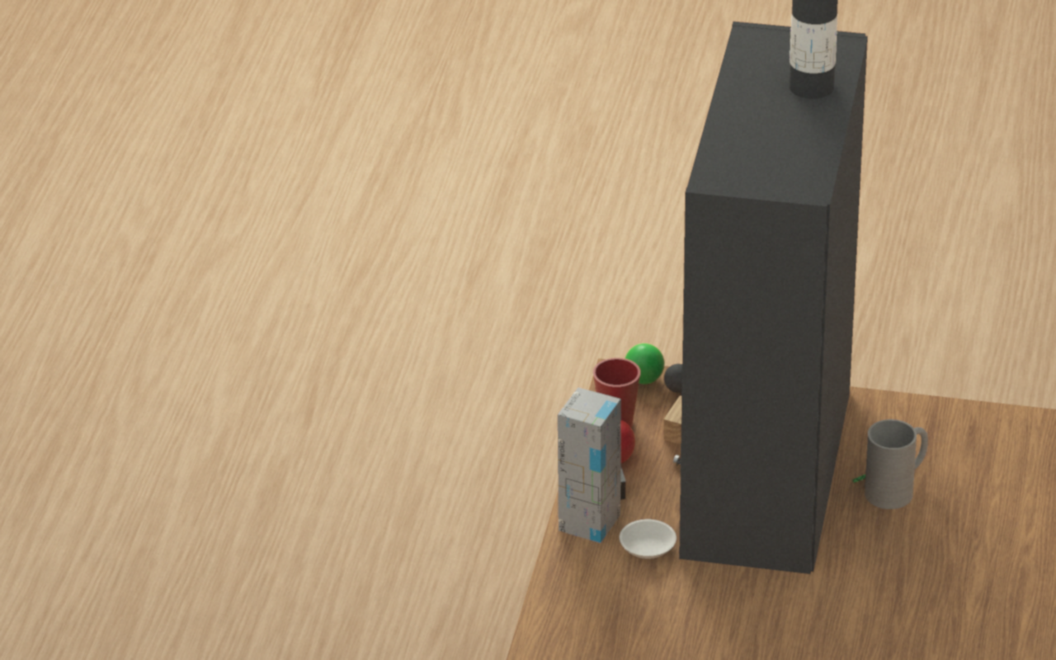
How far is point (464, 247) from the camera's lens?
22.132 feet

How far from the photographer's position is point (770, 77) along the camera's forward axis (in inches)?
193.74

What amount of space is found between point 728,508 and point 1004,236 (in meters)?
1.892

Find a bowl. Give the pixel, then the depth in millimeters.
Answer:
(648, 538), 5106 millimeters

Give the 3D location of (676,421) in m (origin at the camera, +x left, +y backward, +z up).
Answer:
(-0.212, -5.259, -0.131)

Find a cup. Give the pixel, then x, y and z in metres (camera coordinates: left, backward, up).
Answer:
(619, 384), at (-0.131, -5.307, -0.077)

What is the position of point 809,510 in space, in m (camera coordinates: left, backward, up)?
(-0.379, -4.980, -0.243)

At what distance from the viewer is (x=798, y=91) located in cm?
488.1

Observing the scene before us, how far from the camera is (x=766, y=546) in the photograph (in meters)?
5.032

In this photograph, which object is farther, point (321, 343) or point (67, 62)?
point (67, 62)

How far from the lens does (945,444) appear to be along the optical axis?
527.0 centimetres

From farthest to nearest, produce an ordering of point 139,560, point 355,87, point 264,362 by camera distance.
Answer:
point 355,87
point 264,362
point 139,560

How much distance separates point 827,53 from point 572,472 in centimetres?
68.0

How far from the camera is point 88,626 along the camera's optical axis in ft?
19.429

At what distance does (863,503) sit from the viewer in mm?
5166

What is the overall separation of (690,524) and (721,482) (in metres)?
0.090

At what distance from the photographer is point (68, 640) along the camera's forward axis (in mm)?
5896

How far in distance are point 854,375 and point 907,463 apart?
1313 millimetres

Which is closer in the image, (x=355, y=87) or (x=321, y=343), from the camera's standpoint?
(x=321, y=343)
